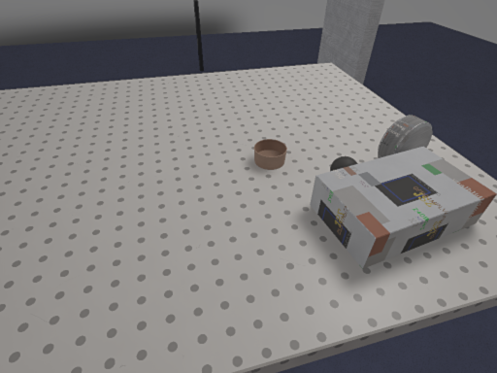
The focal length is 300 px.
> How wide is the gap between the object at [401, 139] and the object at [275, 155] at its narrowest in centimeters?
14.2 cm
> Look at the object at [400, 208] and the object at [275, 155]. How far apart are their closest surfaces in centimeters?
9.2 cm
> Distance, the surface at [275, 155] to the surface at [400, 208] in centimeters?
22.4 cm
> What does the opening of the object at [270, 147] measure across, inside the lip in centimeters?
5.2 cm
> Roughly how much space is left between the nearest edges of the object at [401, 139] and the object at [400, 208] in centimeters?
0.7 cm
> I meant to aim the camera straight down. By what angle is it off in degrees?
50°
